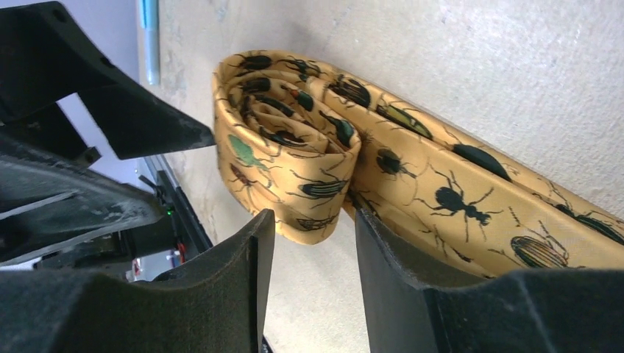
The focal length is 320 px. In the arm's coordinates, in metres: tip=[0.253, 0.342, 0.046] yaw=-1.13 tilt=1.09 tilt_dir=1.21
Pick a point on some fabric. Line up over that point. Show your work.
Fabric: at (328, 146)
Spot straight below the gripper: (314, 214)
Gap right in the image: about 0.008 m
Gap up in the image: about 0.032 m
Image right, in the arm's axes = (cos(yaw), sin(yaw)) = (cos(-1.13), sin(-1.13)) = (0.427, -0.904)
Image up, in the arm's axes = (-sin(yaw), cos(yaw)) = (0.904, 0.427)
Move = gap right * image right + gap up * image up = 0.008 * (0.427, -0.904) + 0.032 * (0.904, 0.427) = (0.032, 0.006) m
Target = tip + move = (0.253, 0.342) + (0.032, 0.006) = (0.285, 0.348) m
Length of the move = sqrt(0.032^2 + 0.006^2) = 0.033 m
Lined up already (within 0.02 m)? 0.033 >= 0.02, so no
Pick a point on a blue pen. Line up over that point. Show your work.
Blue pen: at (152, 62)
Spot straight below the gripper: (314, 214)
Gap right in the image: about -0.385 m
Gap up in the image: about 0.117 m
Image right, in the arm's axes = (cos(yaw), sin(yaw)) = (cos(-1.13), sin(-1.13)) = (0.427, -0.904)
Image up, in the arm's axes = (-sin(yaw), cos(yaw)) = (0.904, 0.427)
Move = gap right * image right + gap up * image up = -0.385 * (0.427, -0.904) + 0.117 * (0.904, 0.427) = (-0.059, 0.398) m
Target = tip + move = (0.253, 0.342) + (-0.059, 0.398) = (0.194, 0.740) m
Length of the move = sqrt((-0.059)^2 + 0.398^2) = 0.402 m
Lined up already (within 0.02 m)? 0.402 >= 0.02, so no
